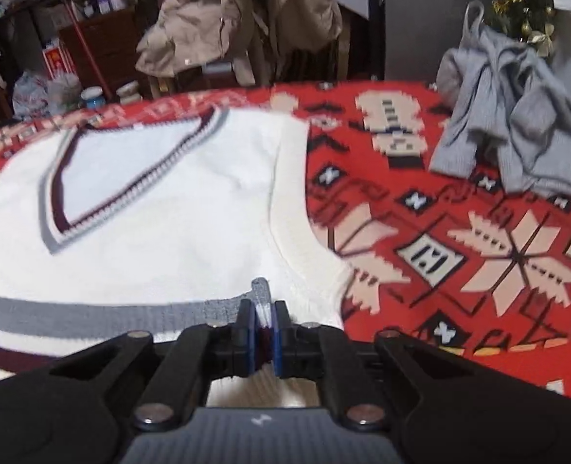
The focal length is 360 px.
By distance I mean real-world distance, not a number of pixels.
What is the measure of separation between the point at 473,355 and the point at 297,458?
154 millimetres

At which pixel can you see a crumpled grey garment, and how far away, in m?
(512, 134), 0.236 m

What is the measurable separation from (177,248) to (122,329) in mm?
65

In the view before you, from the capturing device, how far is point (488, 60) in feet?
0.801

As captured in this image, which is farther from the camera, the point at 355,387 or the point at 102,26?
the point at 102,26

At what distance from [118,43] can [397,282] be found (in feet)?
6.053

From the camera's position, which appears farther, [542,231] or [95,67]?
[95,67]

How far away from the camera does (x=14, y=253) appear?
0.775 ft

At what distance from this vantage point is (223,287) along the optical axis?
0.196 meters

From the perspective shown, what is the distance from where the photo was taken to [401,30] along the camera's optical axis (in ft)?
4.055

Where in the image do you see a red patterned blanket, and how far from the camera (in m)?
(492, 251), 0.206 m

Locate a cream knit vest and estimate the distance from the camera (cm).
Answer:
[158, 221], 24.6 cm

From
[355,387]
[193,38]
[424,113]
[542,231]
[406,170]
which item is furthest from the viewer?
[193,38]

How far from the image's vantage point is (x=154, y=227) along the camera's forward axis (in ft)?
0.793

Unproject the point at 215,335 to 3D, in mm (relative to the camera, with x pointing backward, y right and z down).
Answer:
(-93, -19, 28)

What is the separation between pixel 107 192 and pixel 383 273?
0.228 m

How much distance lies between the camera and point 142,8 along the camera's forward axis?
143.6 centimetres

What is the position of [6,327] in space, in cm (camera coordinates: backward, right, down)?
(-18.4, -18.7, 6.7)

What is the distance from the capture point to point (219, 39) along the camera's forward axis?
834 millimetres

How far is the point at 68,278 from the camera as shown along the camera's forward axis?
21.4cm
